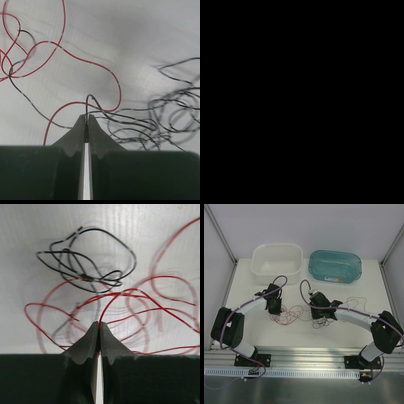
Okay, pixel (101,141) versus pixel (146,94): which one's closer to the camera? pixel (101,141)
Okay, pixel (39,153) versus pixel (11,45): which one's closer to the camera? pixel (39,153)
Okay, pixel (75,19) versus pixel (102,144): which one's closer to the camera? pixel (102,144)
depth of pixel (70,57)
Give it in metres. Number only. 0.198
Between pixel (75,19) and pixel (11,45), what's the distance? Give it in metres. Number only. 0.090
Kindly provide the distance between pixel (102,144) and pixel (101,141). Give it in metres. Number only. 0.006
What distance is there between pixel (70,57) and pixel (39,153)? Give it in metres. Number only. 0.179
